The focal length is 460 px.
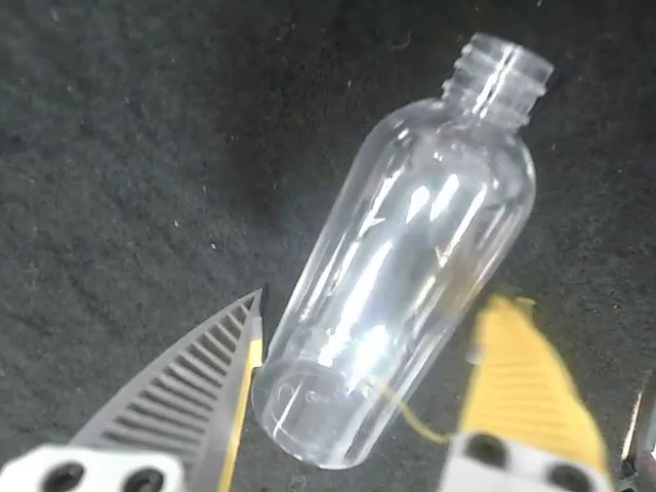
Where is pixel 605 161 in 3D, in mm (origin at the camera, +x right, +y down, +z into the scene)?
(80, -22, 129)

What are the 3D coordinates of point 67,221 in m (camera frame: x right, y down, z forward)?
(-0.076, -0.006, 0.143)

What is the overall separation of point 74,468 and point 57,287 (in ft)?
0.32

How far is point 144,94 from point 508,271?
117 millimetres

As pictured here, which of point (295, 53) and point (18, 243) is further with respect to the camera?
point (18, 243)

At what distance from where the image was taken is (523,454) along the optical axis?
7.7 centimetres

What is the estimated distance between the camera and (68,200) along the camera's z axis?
140 millimetres

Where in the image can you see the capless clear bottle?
(409,246)

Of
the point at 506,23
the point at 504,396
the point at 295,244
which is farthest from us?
the point at 295,244

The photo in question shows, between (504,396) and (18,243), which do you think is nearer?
(504,396)

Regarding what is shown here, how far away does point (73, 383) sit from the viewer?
17.2 centimetres

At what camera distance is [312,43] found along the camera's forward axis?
0.12 meters

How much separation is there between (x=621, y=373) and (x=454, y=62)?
0.389 feet

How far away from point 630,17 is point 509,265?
71 millimetres

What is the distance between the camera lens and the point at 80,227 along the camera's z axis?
14.4 cm

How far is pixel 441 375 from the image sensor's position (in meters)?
0.16

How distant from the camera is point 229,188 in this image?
137mm

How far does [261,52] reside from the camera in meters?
0.12
